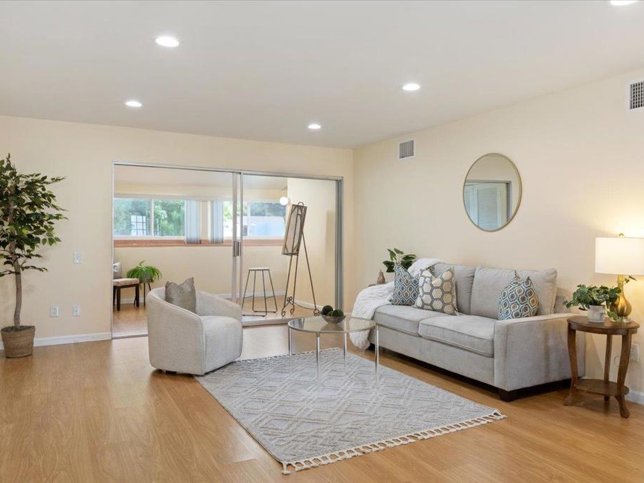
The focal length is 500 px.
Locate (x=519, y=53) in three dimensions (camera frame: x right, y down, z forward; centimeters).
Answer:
(139, -132, 346)

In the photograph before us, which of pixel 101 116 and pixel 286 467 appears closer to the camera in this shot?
pixel 286 467

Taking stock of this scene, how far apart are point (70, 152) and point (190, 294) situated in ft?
8.03

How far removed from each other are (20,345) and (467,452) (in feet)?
14.7

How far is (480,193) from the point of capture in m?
5.16

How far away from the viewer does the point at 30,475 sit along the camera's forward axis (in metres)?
2.63

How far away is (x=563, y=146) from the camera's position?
170 inches

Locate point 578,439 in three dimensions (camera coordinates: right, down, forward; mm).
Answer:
(1591, 1228, 3044)

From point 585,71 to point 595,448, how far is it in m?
2.75

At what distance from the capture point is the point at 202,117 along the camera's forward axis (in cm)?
552

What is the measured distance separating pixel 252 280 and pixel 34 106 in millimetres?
3266

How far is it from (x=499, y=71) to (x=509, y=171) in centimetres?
126

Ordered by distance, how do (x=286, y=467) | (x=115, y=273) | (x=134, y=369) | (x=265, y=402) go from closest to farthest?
(x=286, y=467), (x=265, y=402), (x=134, y=369), (x=115, y=273)

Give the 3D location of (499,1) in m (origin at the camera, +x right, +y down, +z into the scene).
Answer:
(0.97, -1.32, 2.70)

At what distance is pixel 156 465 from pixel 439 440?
1.65 metres

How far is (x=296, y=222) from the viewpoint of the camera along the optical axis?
7.20m

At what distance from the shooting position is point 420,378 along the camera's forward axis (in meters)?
4.34

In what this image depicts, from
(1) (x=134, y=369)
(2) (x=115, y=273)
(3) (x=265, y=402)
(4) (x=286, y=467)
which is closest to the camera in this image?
(4) (x=286, y=467)

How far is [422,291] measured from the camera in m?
4.90

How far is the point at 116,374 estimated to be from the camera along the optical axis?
4.52 meters

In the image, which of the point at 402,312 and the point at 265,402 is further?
the point at 402,312

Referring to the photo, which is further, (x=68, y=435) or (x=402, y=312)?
(x=402, y=312)

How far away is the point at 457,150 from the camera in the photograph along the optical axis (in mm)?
5505
